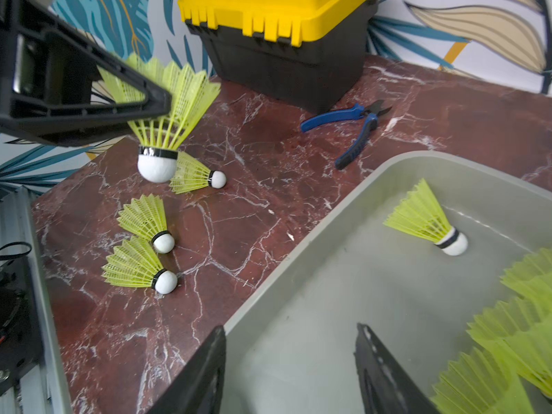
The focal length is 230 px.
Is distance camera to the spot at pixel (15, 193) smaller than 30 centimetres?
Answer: no
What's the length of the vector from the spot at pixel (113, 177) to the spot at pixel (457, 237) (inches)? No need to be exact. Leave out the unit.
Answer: 23
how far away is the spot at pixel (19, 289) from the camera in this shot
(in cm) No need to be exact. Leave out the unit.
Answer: 36
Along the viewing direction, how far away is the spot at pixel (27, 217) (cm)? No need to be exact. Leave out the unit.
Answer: 47
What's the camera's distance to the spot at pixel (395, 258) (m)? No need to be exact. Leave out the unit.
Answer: 0.26
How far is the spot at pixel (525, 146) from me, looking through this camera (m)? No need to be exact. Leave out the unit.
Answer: 0.29
